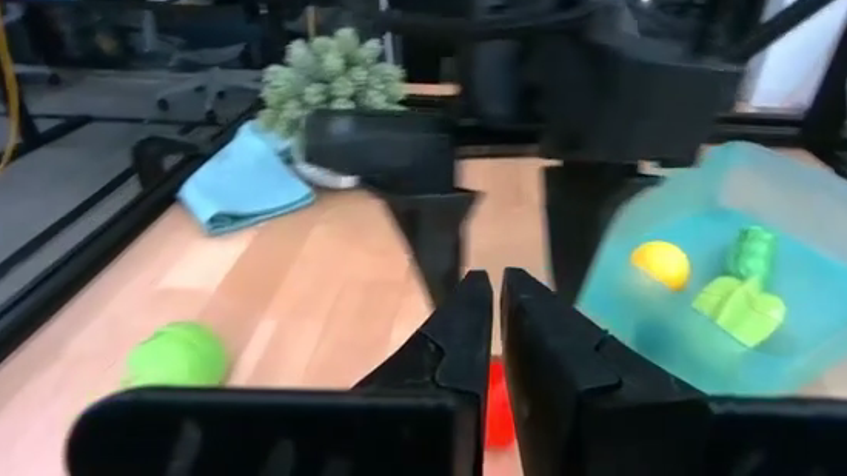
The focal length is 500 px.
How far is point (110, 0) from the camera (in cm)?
170.2
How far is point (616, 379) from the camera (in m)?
0.061
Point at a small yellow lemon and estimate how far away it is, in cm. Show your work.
Location: (661, 259)
Opposite edges: (638, 247), (688, 276)
Span in pixels = sqrt((688 - 638)^2 + (276 - 247)^2) = 58 px
Actual span ≈ 4.0 cm
Distance from the camera = focal length * actual span / span in pixels = 500 * 4.0 / 58 = 34.5 cm
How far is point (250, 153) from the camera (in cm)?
53.9
